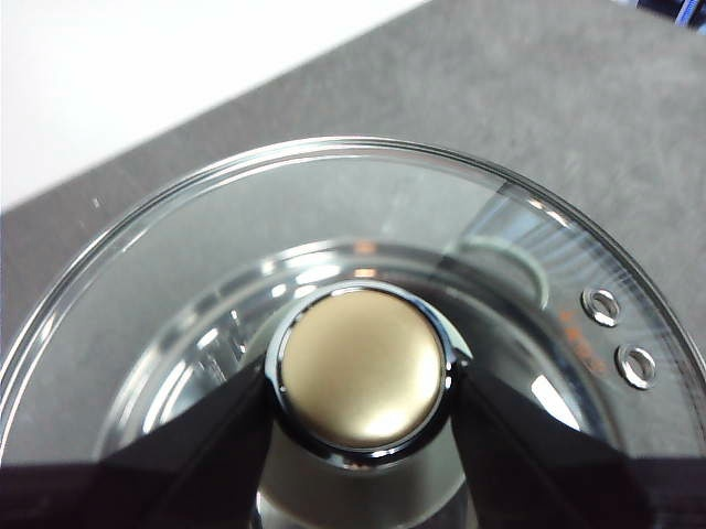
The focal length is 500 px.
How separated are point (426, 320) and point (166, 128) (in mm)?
540

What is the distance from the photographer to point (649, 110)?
57.7 cm

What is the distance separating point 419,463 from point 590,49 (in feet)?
2.247

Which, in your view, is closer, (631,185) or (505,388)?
(505,388)

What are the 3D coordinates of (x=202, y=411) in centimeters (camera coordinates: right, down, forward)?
(-3.1, 2.8, 9.7)

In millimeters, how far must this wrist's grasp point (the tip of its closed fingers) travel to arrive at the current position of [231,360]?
85

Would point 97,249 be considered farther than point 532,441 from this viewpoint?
Yes

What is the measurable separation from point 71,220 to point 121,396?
0.366 meters

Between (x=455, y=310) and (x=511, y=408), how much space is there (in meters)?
0.112

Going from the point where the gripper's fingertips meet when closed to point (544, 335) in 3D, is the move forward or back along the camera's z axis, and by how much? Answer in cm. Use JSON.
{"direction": "forward", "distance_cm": 6.5}

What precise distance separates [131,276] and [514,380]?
15.6 centimetres

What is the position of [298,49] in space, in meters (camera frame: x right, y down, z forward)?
(-0.080, -0.276, 0.639)

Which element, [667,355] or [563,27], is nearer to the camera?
[667,355]

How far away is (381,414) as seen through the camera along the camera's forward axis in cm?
10.8

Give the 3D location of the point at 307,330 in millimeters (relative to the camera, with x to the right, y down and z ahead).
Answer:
(-13, 15, 118)

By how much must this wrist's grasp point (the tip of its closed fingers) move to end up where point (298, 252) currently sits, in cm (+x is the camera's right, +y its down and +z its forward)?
(-2.8, -3.2, 9.0)

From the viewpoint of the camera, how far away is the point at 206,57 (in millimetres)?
558

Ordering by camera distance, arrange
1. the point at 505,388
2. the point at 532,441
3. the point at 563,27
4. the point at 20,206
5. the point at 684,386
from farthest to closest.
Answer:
1. the point at 563,27
2. the point at 20,206
3. the point at 684,386
4. the point at 505,388
5. the point at 532,441

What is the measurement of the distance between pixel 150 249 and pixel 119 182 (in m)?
0.367

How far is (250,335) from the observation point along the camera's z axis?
20.4cm

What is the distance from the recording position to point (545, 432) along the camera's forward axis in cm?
8.8

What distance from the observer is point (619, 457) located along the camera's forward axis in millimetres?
77

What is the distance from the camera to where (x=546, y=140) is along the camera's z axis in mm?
551

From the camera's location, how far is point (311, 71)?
63.9 cm

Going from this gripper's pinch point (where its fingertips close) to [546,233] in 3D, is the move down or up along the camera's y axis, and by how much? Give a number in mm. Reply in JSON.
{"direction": "up", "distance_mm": 40}

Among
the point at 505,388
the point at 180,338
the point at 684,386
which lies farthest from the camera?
the point at 180,338

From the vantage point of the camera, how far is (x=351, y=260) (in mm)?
221
